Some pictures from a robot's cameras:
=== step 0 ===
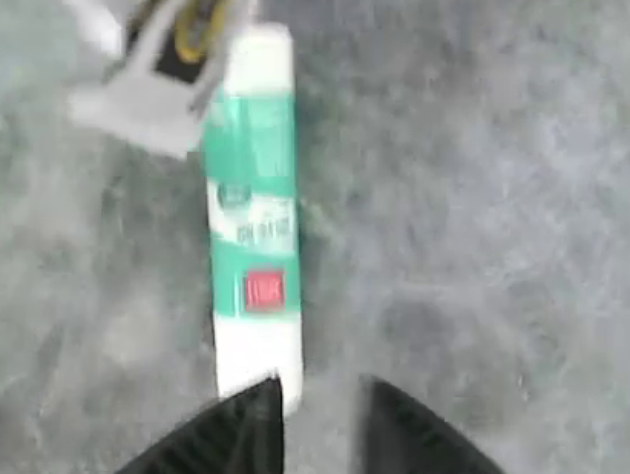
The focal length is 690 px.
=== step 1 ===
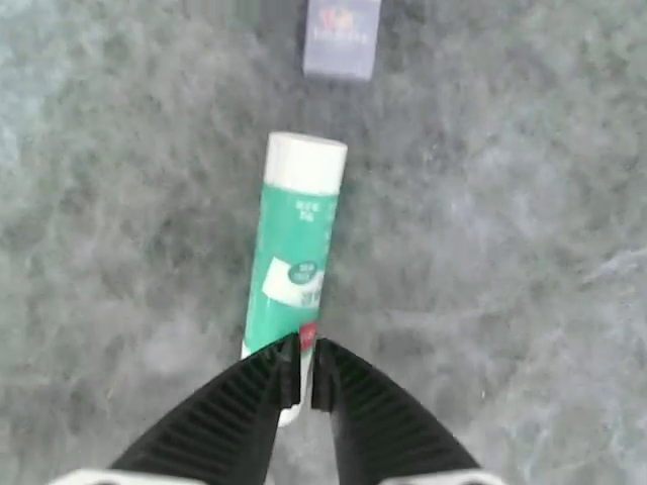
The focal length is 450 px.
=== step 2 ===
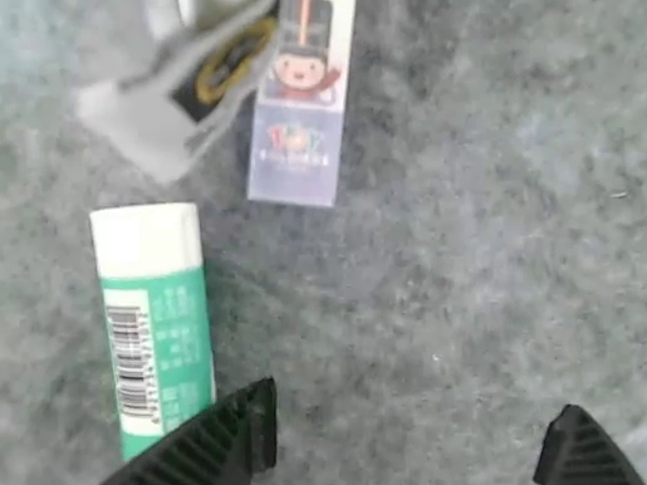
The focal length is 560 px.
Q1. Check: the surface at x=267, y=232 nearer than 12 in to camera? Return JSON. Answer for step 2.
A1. {"value": true}

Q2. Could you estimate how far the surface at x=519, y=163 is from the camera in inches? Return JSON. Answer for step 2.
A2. {"value_in": 4.8}

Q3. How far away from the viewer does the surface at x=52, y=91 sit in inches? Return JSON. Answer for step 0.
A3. {"value_in": 6.3}

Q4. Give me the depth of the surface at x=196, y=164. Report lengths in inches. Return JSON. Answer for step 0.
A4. {"value_in": 6.5}

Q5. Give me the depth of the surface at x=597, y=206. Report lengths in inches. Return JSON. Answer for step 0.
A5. {"value_in": 6.9}

